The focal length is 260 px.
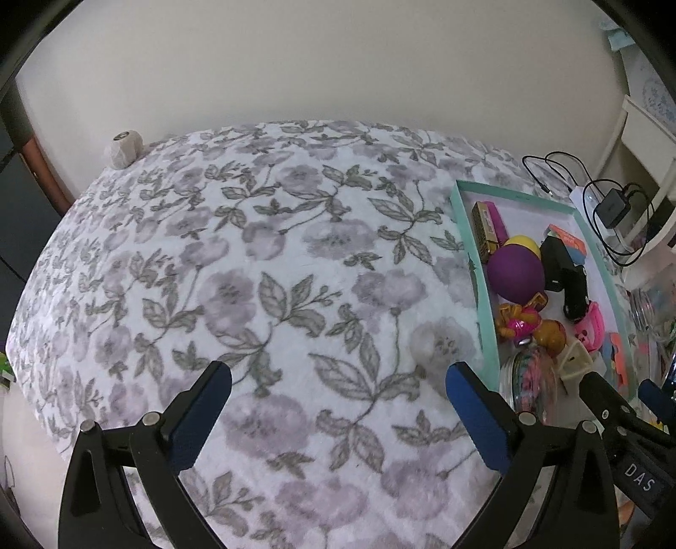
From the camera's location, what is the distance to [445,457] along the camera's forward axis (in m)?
0.160

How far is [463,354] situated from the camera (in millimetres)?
202

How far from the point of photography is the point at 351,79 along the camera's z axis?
0.367 m

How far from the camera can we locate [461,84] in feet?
1.064

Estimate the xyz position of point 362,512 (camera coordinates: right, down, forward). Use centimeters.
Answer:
(1.9, 16.8, 14.2)

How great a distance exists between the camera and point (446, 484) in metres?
0.148

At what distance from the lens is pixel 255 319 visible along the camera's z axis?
0.228m

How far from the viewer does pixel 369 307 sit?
9.02 inches

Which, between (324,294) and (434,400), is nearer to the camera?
(434,400)

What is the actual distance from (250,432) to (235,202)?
0.272 metres

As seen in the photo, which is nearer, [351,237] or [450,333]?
[450,333]

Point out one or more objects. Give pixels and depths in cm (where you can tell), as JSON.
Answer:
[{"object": "small pale ball", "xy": [123, 148]}, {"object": "tray", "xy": [475, 270], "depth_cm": 22.3}, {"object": "floral blanket", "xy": [254, 275], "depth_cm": 25.2}]

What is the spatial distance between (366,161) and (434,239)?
0.530 feet

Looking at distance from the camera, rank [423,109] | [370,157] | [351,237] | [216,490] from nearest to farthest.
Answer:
[216,490], [351,237], [370,157], [423,109]

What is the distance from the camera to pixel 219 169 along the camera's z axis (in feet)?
1.186

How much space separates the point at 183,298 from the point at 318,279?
0.479ft

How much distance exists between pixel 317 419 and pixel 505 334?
0.171m

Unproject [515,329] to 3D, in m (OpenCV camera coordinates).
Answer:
(0.152, 0.034, 0.182)
